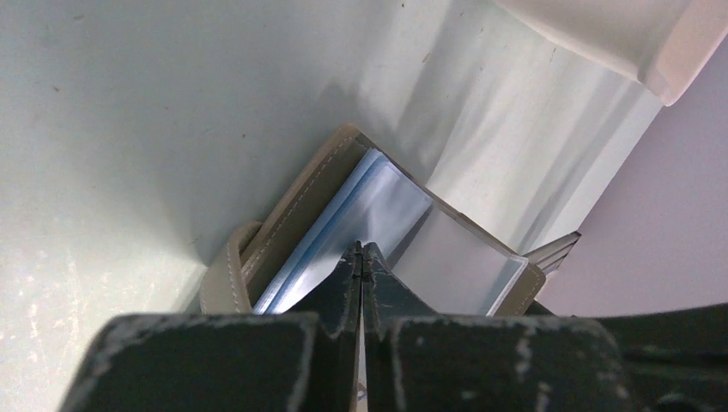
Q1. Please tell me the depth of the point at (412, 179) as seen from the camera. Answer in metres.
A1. Depth: 0.155 metres.

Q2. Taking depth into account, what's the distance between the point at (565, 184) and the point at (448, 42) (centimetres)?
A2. They're about 30.9 centimetres apart.

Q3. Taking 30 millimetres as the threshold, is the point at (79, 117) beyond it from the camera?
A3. Yep.

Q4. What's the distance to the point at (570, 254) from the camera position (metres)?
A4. Estimated at 0.673 metres.

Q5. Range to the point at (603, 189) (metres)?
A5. Somewhere near 0.561 metres.

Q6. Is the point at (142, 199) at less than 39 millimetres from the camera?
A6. Nope.

